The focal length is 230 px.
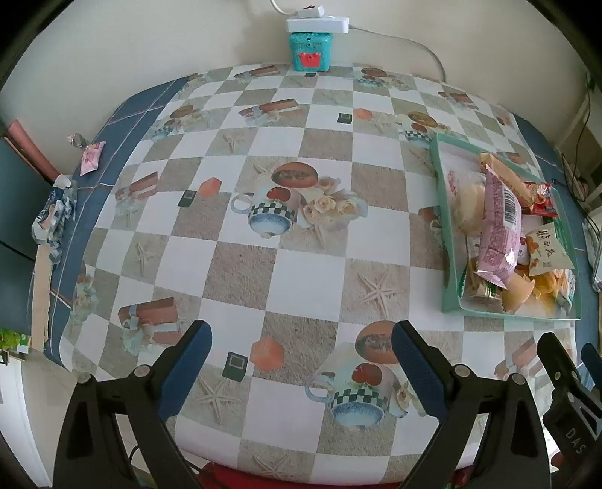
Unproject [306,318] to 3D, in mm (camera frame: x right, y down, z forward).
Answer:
(6, 52, 198)

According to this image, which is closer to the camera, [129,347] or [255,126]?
[129,347]

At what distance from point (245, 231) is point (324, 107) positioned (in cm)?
23.0

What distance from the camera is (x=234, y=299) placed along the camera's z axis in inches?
8.17

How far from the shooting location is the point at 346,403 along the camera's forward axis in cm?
16.5

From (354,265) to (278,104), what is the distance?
0.282m

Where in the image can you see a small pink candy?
[91,158]

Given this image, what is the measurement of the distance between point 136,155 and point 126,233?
0.165 metres

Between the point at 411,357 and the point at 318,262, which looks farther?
the point at 318,262

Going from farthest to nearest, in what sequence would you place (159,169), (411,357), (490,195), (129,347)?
(159,169)
(129,347)
(490,195)
(411,357)

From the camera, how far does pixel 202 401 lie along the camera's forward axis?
0.556 ft

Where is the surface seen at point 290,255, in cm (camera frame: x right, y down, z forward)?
(-0.9, -0.2, 21.9)

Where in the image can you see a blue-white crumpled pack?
(54, 214)

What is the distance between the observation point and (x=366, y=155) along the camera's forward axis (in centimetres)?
25.6

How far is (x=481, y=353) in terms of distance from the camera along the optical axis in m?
0.167

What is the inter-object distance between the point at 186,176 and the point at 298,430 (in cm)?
31.6

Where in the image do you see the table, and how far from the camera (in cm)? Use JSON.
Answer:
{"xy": [286, 263], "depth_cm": 21.7}

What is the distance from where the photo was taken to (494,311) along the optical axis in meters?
0.174

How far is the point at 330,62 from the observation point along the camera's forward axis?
0.361m

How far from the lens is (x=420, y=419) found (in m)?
0.150
